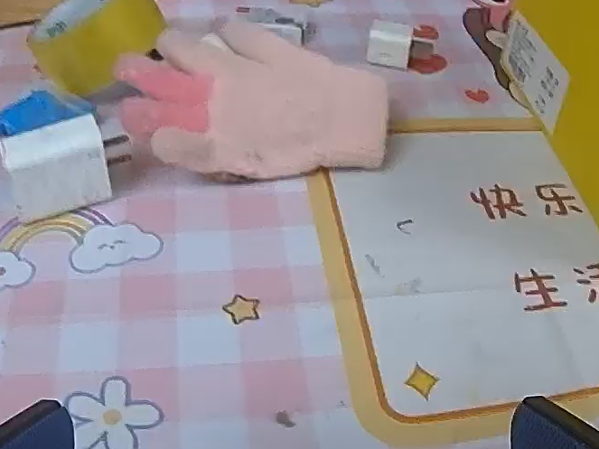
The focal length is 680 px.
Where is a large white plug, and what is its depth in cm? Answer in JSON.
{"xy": [58, 159], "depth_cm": 30.8}
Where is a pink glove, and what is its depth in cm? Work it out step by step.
Position in the image: (266, 110)
Endpoints: (128, 99), (388, 99)
Apparent size = 388 - 128 = 260 px
Physical size ≈ 13.9 cm
Distance from the camera = focal length × physical size / apparent size = 680 × 13.9 / 260 = 36.4 cm
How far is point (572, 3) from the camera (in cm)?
35.1
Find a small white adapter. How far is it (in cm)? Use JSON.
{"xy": [397, 42], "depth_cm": 43.3}
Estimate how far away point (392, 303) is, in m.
0.302
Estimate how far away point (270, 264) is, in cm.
31.6
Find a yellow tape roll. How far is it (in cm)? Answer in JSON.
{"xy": [99, 34], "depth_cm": 36.7}
